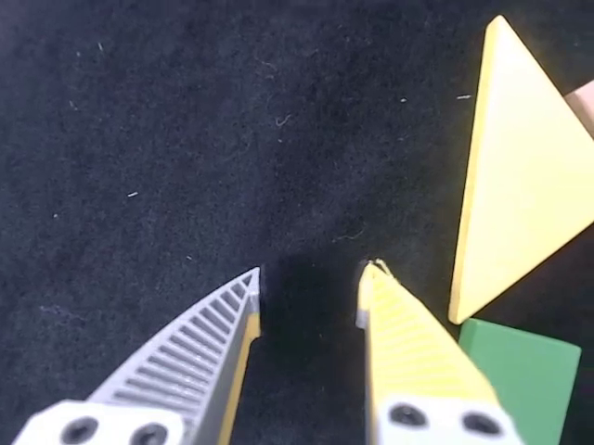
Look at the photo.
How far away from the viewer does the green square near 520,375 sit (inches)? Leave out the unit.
4.9
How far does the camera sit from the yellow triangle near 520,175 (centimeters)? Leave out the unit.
13.0
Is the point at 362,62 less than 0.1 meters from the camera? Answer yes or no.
No.
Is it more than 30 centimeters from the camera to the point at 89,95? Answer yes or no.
No.
